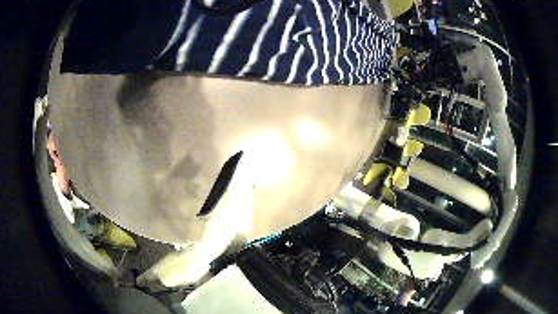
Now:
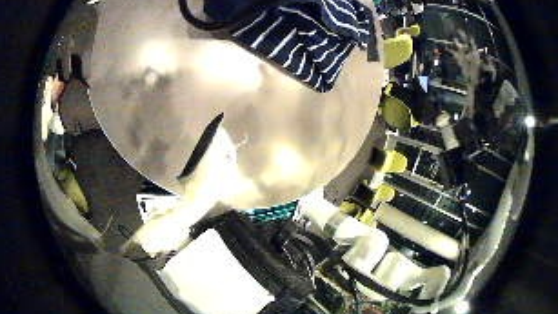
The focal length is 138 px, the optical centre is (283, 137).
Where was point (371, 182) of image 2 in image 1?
[398, 139]
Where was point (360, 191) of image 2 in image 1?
[388, 150]
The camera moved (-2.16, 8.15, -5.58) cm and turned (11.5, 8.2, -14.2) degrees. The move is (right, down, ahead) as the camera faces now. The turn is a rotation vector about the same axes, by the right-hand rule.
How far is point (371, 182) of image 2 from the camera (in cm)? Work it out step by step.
In image 1: (398, 139)
Lens distortion: too large to triangulate
Estimated depth ≈ 325.2 cm
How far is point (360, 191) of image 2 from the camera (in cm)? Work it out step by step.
In image 1: (388, 150)
Lens distortion: too large to triangulate
Estimated depth ≈ 291.1 cm
